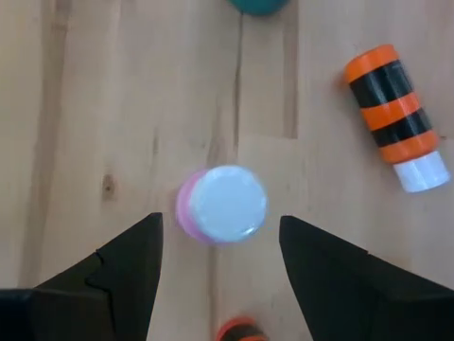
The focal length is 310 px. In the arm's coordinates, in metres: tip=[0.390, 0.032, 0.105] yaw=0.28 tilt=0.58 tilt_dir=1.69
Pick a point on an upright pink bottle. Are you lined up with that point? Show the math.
Upright pink bottle: pixel (220, 203)
Where the gripper would land: (223, 226)
Offset right in the picture ≈ -0.002 m
Offset up in the picture ≈ 0.008 m
Picture right, in the arm's axes = (cos(yaw), sin(yaw)) = (cos(0.28), sin(0.28)) = (0.961, 0.276)
Picture up, in the arm's axes = (-sin(yaw), cos(yaw)) = (-0.276, 0.961)
Move = offset right · picture right + offset up · picture up = -0.002 · (0.961, 0.276) + 0.008 · (-0.276, 0.961) = (-0.004, 0.007) m
Goal = tip + move = (0.390, 0.032) + (-0.004, 0.007) = (0.386, 0.039) m
Length of the move = √((-0.004)² + 0.007²) = 0.008 m
Lined up (within 0.02 m)? 0.008 < 0.02, so yes
